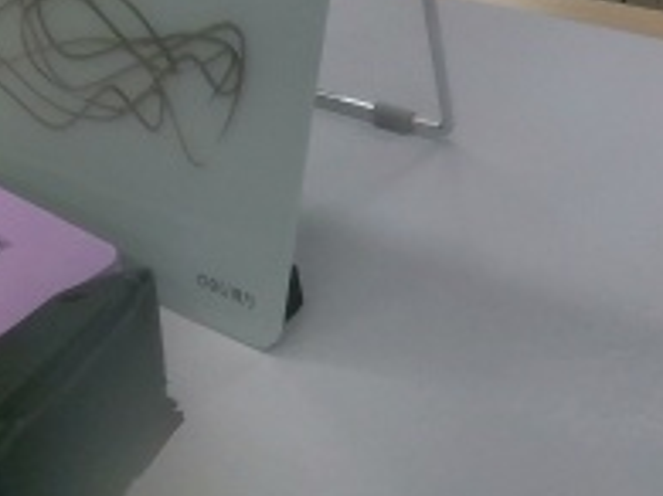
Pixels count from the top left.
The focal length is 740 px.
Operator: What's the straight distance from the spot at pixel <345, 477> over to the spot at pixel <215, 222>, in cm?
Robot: approximately 8.3 cm
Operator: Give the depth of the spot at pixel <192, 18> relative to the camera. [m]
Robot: approximately 0.211 m
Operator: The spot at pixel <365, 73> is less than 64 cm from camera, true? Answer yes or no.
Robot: yes
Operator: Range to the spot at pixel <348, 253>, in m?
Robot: approximately 0.256 m
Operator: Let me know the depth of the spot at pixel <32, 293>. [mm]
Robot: approximately 207 mm
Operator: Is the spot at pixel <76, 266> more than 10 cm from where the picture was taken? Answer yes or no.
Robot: yes
